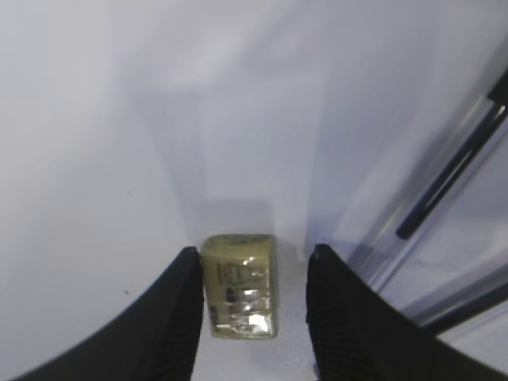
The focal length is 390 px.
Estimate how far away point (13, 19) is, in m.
0.111
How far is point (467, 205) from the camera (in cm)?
11.3
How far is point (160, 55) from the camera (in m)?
0.109
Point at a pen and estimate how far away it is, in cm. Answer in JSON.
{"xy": [448, 179], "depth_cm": 11.1}
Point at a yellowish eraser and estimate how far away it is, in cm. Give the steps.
Pixel: (239, 287)
Edges: (237, 234), (241, 339)
Apparent size = √((241 - 237)² + (339 - 234)²) = 105 px
Physical size ≈ 3.3 cm
Distance from the camera = focal length × physical size / apparent size = 390 × 3.3 / 105 = 12.3 cm
